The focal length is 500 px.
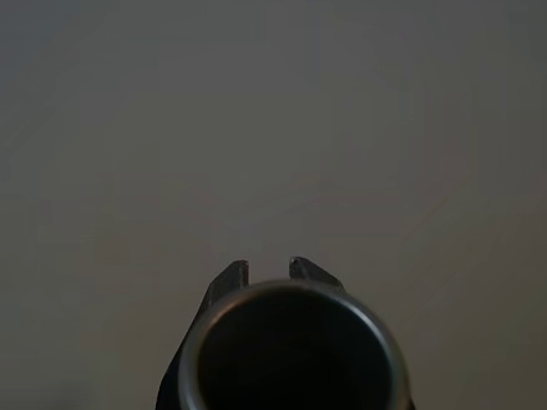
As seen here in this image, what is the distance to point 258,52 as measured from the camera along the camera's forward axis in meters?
0.32

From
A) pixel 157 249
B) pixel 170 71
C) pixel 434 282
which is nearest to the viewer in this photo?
pixel 170 71

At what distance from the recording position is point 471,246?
0.44 m

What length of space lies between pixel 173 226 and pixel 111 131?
0.278 feet

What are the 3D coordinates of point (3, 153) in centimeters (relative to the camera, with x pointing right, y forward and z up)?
(-17.7, 31.8, 3.4)

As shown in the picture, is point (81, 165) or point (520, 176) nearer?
point (81, 165)

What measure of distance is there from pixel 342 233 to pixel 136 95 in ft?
0.62

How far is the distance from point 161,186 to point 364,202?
6.08 inches

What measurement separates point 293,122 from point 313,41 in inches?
2.13

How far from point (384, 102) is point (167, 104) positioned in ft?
0.48

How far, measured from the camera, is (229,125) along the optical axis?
1.111 feet

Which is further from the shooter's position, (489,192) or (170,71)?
(489,192)

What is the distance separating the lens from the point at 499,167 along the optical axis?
1.307 feet

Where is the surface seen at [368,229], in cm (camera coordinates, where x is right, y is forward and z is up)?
(7.5, 40.6, -2.0)

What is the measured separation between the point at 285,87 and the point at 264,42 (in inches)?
1.29

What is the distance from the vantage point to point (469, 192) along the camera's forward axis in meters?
0.41

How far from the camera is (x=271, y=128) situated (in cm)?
34.5

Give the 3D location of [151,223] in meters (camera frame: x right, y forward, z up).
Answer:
(-0.091, 0.367, -0.014)

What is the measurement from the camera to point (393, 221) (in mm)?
406

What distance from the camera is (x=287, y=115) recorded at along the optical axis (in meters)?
0.34

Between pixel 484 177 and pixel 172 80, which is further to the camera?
pixel 484 177

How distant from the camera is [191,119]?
13.02 inches

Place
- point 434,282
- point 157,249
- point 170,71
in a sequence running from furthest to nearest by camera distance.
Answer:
point 434,282 > point 157,249 > point 170,71
